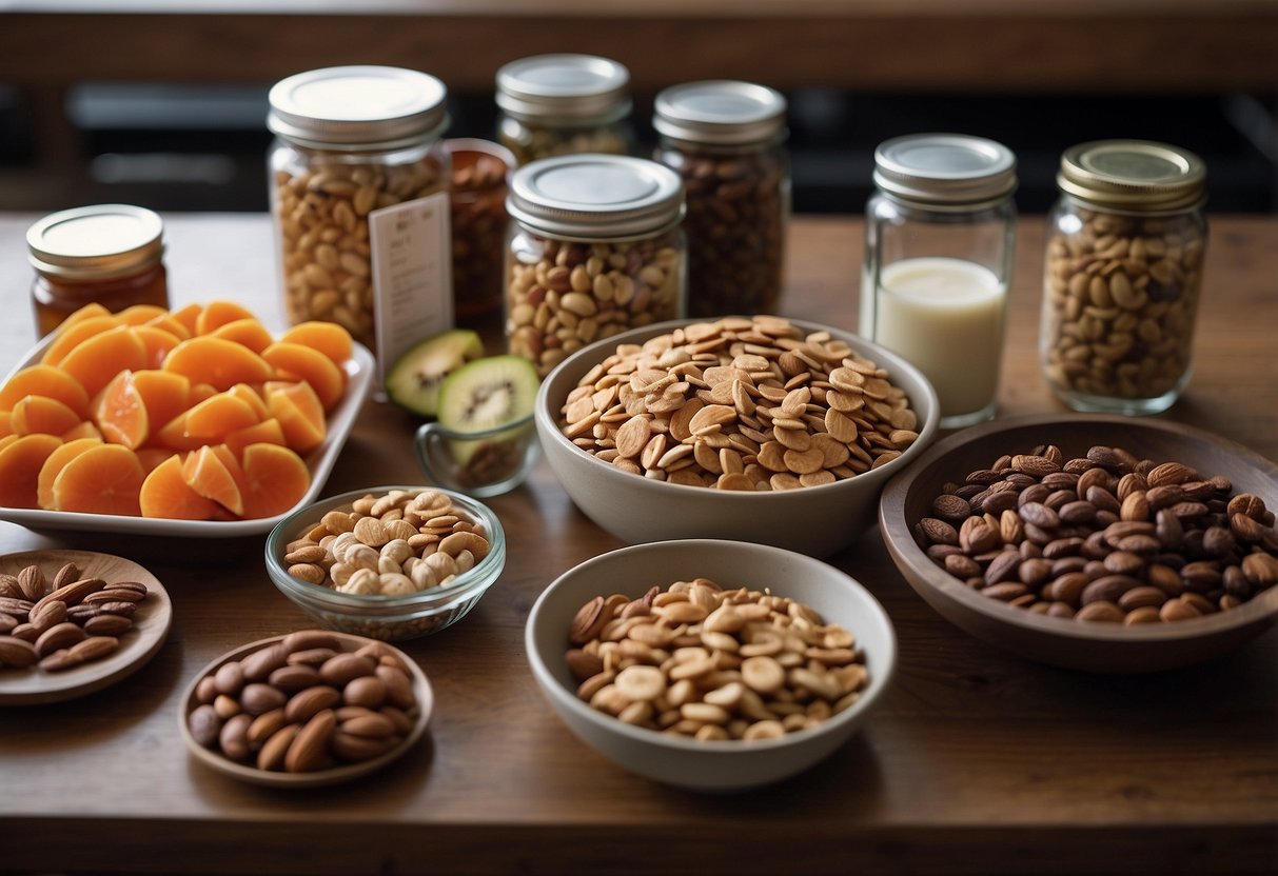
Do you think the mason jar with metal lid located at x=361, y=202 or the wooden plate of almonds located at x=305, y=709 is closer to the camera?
The wooden plate of almonds is the nearer one.
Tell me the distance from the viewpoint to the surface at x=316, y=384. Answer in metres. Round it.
The camera is 1.09 m from the surface at x=316, y=384.
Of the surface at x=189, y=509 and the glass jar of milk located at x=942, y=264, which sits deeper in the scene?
The farther one is the glass jar of milk located at x=942, y=264.
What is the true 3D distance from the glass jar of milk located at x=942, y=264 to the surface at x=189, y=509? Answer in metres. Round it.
Around 0.44 m.
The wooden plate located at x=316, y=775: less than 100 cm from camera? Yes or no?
yes
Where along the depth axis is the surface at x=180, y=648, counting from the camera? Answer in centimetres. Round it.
Looks like 95 cm.
